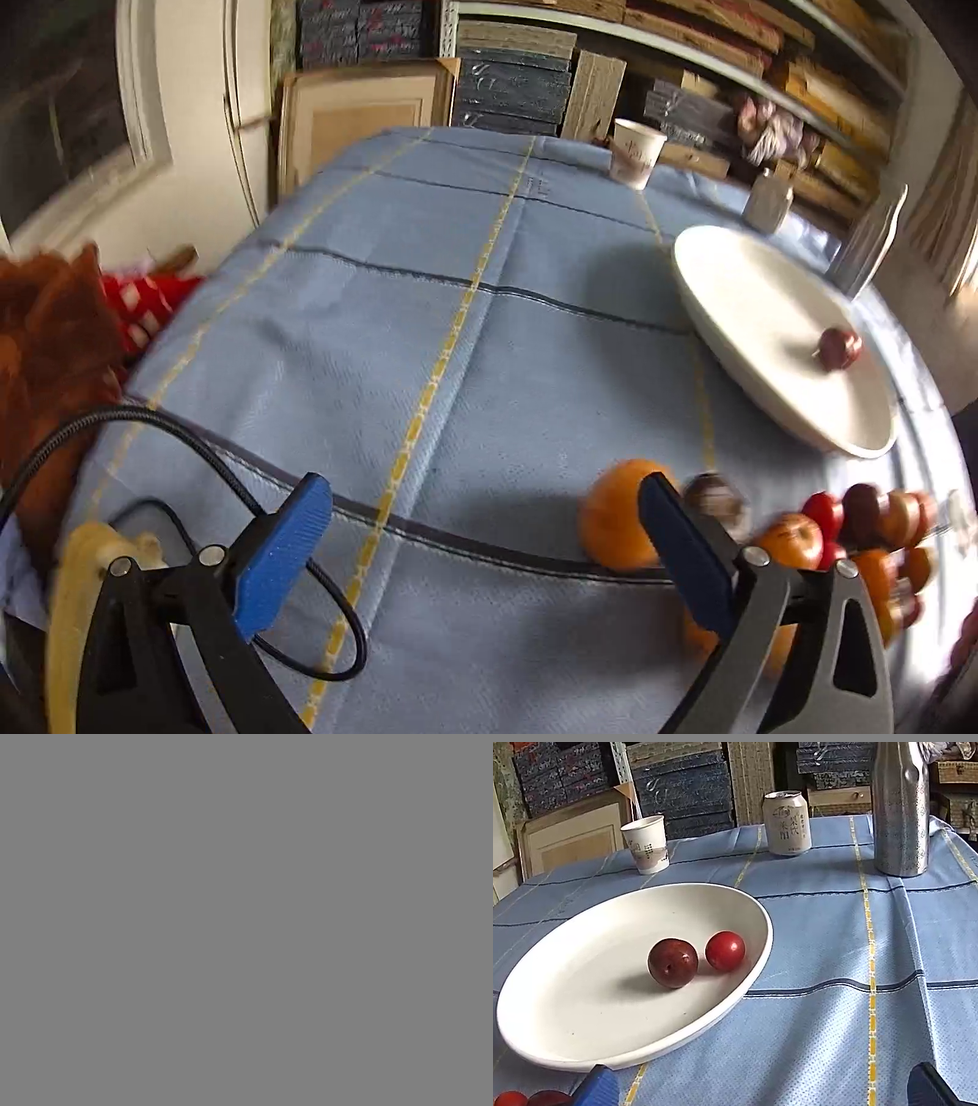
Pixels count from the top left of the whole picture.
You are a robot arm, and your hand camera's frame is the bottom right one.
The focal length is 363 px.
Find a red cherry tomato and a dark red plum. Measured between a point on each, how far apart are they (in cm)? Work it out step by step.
Red cherry tomato: pixel (725, 950), depth: about 28.0 cm
Dark red plum: pixel (672, 963), depth: about 26.7 cm
Offset across the image: about 4.0 cm
Depth offset = 28.0 - 26.7 = 1.3 cm
Total distance = sqrt(offset across the image^2 + depth offset^2) = sqrt(4.0^2 + 1.3^2) = 4.2 cm
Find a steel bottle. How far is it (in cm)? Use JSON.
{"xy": [900, 791], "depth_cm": 35.5}
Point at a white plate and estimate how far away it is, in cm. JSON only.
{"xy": [574, 1010], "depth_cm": 28.3}
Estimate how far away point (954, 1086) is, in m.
0.182
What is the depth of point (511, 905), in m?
0.573
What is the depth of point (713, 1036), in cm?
25.0
